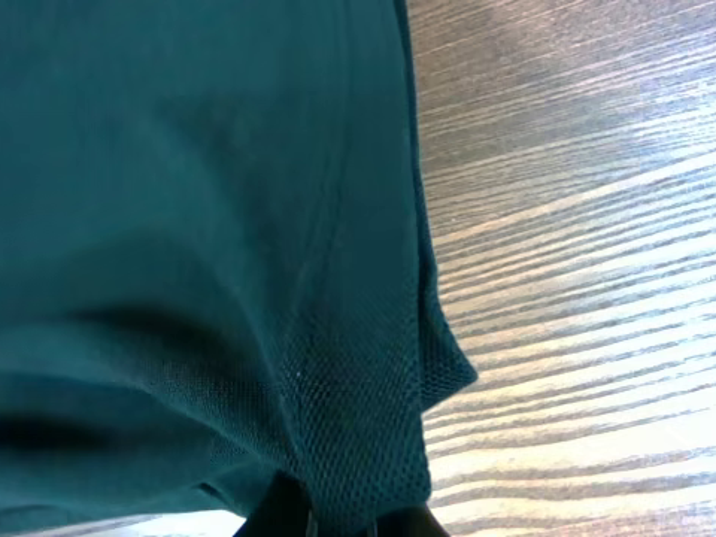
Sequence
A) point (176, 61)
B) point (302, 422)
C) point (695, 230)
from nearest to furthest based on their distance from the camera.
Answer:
point (302, 422), point (695, 230), point (176, 61)

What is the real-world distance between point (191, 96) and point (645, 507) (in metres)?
0.280

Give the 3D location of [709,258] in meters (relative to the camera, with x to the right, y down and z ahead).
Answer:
(0.144, -0.004, 0.200)

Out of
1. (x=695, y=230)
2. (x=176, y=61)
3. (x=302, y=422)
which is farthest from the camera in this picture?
(x=176, y=61)

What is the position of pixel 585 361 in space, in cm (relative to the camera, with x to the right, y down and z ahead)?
(10.0, 4.1, 21.4)

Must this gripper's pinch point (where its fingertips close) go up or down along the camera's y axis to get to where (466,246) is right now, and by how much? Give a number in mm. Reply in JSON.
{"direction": "up", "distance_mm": 44}

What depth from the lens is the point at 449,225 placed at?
21.3 centimetres

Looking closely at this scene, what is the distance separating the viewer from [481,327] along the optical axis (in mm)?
218

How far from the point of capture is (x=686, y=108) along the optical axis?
0.192m

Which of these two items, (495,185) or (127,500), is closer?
(495,185)

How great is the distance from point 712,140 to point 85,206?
28.2cm

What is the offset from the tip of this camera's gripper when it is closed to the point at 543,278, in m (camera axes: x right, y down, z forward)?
(0.083, -0.030, 0.116)

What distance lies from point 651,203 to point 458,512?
16.5 cm

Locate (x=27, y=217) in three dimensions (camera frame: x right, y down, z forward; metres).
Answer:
(-0.171, -0.027, 0.244)

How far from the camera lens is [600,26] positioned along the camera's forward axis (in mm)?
192

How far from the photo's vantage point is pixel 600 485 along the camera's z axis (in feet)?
0.727

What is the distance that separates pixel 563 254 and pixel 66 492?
0.265 meters

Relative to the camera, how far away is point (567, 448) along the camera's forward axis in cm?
22.1

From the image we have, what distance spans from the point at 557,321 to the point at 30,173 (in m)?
0.264

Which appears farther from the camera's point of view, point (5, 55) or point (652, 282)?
point (5, 55)

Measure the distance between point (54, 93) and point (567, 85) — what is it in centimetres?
23.4

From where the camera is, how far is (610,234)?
20.4cm

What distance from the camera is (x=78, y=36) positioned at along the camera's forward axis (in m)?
0.221

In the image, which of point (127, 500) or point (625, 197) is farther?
point (127, 500)

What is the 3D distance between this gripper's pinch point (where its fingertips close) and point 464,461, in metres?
0.155

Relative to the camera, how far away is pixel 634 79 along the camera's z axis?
0.193m

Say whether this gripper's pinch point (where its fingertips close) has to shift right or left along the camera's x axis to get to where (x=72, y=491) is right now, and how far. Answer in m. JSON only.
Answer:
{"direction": "left", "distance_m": 0.141}
